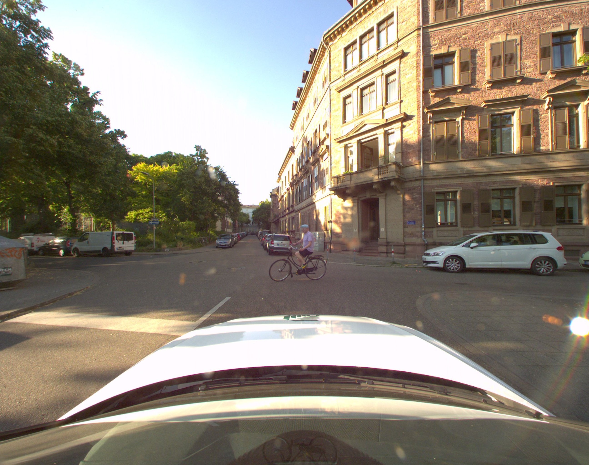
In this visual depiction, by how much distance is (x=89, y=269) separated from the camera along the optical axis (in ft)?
34.5

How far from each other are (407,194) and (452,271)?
582 centimetres

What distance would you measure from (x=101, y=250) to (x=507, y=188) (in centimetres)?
2686

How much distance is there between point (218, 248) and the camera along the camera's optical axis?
78.3 ft

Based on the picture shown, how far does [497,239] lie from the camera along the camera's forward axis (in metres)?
8.56

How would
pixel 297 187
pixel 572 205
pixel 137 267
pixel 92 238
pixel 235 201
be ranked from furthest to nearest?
pixel 235 201 > pixel 297 187 > pixel 92 238 > pixel 572 205 > pixel 137 267

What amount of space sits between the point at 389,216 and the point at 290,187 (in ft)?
75.8

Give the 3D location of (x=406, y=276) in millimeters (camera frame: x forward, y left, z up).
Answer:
(7665, -3761, -1554)

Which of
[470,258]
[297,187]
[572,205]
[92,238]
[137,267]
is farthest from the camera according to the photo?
[297,187]

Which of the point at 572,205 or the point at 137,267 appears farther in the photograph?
the point at 572,205

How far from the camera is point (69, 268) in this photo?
11.0 m

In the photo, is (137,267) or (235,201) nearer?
(137,267)

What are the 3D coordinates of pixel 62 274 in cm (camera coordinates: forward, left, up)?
(913, 979, -177)

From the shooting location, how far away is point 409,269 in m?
9.43

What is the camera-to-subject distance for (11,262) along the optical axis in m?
6.39

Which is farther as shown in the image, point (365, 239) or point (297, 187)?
point (297, 187)

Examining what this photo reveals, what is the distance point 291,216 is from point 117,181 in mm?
20843

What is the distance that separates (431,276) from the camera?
770 cm

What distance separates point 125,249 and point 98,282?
12.1m

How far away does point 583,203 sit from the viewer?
35.7ft

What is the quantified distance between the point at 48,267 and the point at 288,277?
13771mm

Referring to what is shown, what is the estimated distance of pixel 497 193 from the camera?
12.4 meters

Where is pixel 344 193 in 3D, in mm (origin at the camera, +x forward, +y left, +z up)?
(16192, -3391, 2751)
